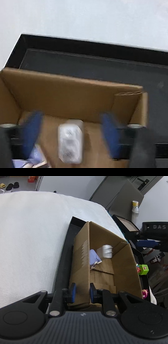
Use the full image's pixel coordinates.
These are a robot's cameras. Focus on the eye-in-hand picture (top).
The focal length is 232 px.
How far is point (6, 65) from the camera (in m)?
0.325
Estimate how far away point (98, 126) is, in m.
0.281
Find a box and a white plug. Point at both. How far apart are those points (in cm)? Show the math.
Box: pixel (65, 97), depth ≈ 25.0 cm
White plug: pixel (70, 144), depth ≈ 23.2 cm
Difference across the image ≈ 4.8 cm
Depth difference = 25.0 − 23.2 = 1.8 cm
Total distance = √(difference across the image² + depth difference²) = √(4.8² + 1.8²) = 5.1 cm
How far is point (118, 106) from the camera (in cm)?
23.9
